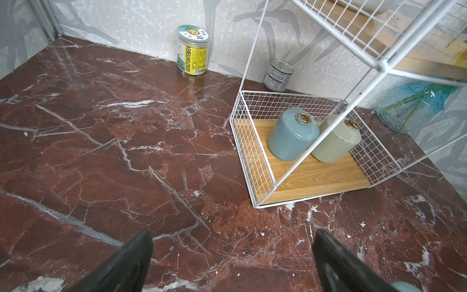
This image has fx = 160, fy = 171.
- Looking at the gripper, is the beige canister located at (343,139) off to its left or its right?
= right
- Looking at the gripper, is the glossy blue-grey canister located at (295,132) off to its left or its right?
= right
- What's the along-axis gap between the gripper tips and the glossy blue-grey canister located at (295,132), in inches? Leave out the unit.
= 8.0
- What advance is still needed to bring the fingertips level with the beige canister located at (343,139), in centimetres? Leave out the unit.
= 22.0
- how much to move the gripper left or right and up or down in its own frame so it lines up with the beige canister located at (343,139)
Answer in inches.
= 8.3 right, 1.7 down
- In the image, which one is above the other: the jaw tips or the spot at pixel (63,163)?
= the spot at pixel (63,163)
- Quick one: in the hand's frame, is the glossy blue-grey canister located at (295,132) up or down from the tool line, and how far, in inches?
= 0.9 down
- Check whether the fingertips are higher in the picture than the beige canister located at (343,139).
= no
